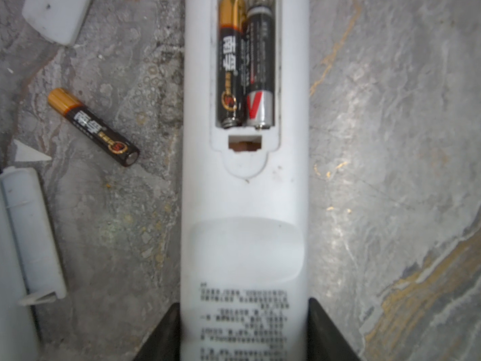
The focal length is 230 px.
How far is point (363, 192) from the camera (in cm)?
10.2
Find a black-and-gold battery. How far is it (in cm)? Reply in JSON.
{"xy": [115, 144], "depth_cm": 9.8}
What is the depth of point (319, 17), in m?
0.100
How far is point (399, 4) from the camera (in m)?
0.098
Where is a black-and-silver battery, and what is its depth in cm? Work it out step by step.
Location: (259, 22)
Endpoints: (245, 59), (275, 58)
Apparent size = √((275 − 245)² + (59 − 58)²) = 30 px
Real size ≈ 1.1 cm
Depth = focal length × real size ÷ apparent size = 230 × 1.1 ÷ 30 = 8.4 cm
